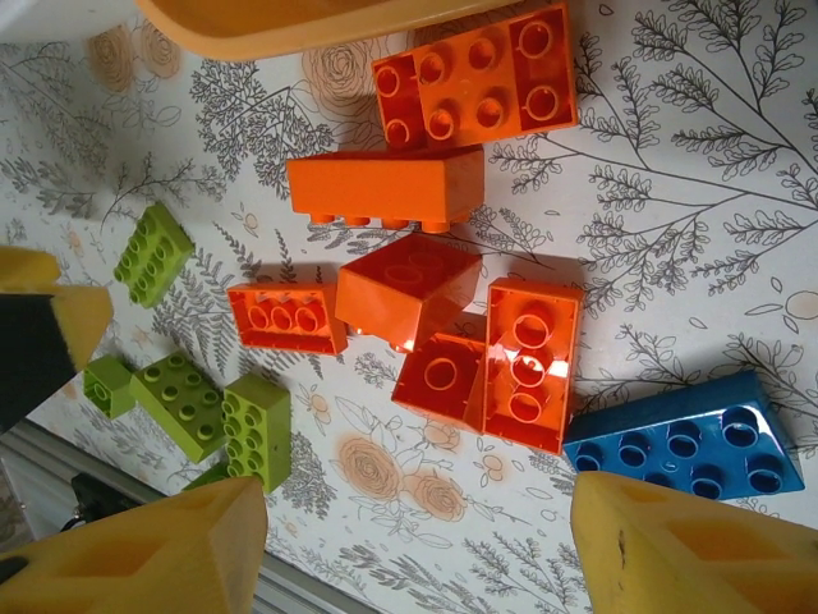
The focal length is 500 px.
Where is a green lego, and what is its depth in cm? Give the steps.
Position in the image: (157, 252)
Opposite edges: (129, 241), (178, 272)
Size in pixels = √((178 − 129)² + (272 − 241)²) = 58 px
Actual size ≈ 3.3 cm
Depth = focal length × actual size / size in pixels = 500 × 3.3 / 58 = 28.4 cm
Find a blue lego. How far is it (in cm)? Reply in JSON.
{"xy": [711, 440], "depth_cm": 15.0}
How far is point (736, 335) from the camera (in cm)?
15.4
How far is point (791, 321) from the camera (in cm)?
14.5
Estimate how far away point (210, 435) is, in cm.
28.8
